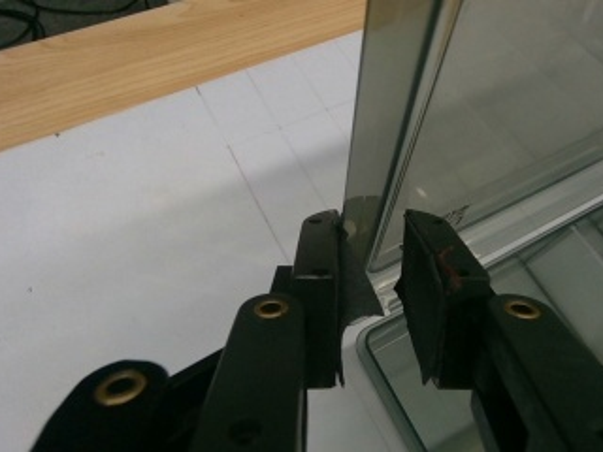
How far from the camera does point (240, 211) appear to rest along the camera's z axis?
21.1cm

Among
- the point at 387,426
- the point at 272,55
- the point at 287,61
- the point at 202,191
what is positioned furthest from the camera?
the point at 272,55

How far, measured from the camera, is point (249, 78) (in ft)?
0.823

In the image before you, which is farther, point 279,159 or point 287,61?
point 287,61

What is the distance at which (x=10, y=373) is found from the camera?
0.587 ft

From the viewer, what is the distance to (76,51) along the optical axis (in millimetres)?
289

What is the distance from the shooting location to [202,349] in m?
0.181

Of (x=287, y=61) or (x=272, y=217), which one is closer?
(x=272, y=217)

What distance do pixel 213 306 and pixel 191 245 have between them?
0.108ft

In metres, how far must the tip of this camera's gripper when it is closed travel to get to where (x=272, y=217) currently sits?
0.103

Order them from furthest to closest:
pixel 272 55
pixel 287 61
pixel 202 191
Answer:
pixel 272 55, pixel 287 61, pixel 202 191

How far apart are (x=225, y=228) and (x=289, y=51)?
0.148 metres

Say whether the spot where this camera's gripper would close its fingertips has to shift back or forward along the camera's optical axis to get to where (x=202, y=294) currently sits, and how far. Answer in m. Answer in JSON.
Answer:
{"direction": "forward", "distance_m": 0.080}

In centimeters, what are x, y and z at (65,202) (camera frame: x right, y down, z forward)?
(-11.9, -1.2, 21.5)

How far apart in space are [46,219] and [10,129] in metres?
0.090

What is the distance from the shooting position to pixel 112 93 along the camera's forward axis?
272 mm

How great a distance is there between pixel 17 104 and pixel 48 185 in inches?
3.49

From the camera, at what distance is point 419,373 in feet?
0.567

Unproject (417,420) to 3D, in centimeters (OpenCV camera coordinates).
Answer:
(4.8, 8.1, 16.5)

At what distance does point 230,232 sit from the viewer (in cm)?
20.6

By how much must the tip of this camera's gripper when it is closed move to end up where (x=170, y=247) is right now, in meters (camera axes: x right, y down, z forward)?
(-0.081, 0.003, 0.091)

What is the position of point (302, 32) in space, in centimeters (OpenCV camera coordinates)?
(0.1, -13.6, 28.8)

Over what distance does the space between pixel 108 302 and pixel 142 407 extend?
15.0 cm

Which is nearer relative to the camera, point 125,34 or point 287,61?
point 287,61

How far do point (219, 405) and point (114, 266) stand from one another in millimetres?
166

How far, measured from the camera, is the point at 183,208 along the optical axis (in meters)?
0.212

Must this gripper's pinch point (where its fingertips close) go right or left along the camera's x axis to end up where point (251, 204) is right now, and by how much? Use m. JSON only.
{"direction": "left", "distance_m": 0.043}
